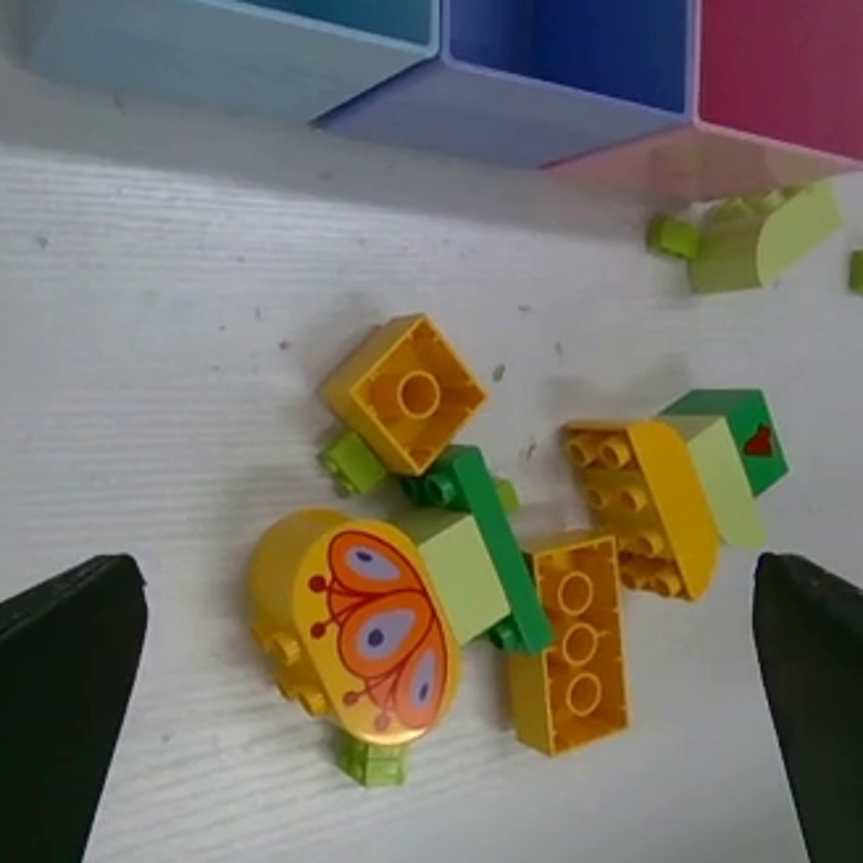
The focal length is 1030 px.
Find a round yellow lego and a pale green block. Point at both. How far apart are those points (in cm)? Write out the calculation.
Round yellow lego: pixel (348, 614), depth ≈ 26.3 cm
Pale green block: pixel (448, 535), depth ≈ 27.8 cm
Gap across the image ≈ 3.1 cm
Depth gap = 27.8 - 26.3 = 1.5 cm
Straight-line distance = sqrt(gap across the image^2 + depth gap^2) = sqrt(3.1^2 + 1.5^2) = 3.4 cm
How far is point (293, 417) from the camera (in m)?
0.285
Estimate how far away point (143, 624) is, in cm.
15.3
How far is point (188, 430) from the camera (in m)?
0.269
